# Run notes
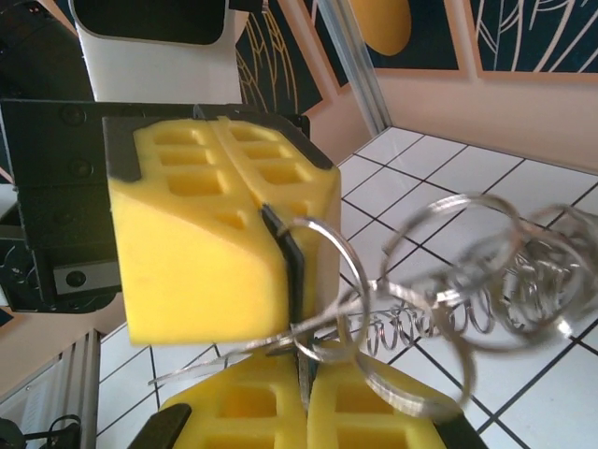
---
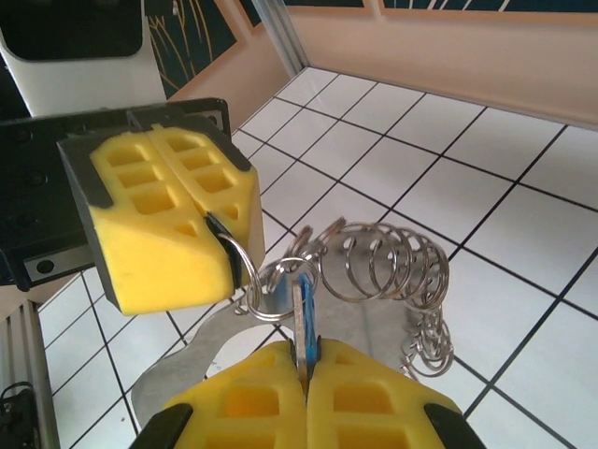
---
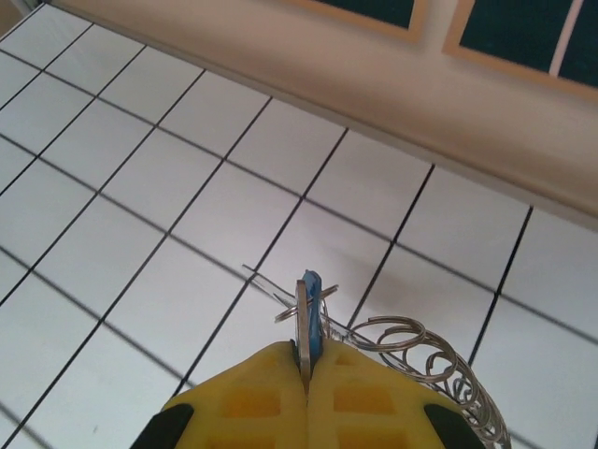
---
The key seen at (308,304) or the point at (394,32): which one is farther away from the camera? the point at (394,32)
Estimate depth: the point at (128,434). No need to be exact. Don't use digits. two hundred ninety-nine millimetres
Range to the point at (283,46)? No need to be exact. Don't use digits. three hundred ninety-two millimetres
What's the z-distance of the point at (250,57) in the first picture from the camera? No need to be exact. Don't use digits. six hundred fifty-five millimetres
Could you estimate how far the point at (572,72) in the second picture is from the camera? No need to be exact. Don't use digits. four hundred three millimetres
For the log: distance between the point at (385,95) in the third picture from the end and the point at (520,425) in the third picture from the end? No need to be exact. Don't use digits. six hundred twenty-six millimetres
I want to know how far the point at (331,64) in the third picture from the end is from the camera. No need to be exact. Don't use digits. seven hundred twenty-two millimetres
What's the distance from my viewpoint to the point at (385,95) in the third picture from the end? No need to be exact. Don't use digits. seven hundred fifty millimetres
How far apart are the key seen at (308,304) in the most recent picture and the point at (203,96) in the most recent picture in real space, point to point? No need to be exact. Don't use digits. four hundred twelve millimetres
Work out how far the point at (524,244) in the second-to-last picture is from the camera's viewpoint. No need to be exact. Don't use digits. three hundred sixty-six millimetres
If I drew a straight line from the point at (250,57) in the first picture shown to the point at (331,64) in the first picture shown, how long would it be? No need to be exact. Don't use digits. one hundred sixty-seven millimetres
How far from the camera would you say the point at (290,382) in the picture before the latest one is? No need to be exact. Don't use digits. seventy millimetres
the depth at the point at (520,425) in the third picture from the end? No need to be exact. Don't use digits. two hundred ninety-three millimetres
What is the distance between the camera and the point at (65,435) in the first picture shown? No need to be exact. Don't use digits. five hundred nine millimetres
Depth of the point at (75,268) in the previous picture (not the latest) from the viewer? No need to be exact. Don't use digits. one hundred fifty-two millimetres
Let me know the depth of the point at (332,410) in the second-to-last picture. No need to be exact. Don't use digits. sixty-one millimetres
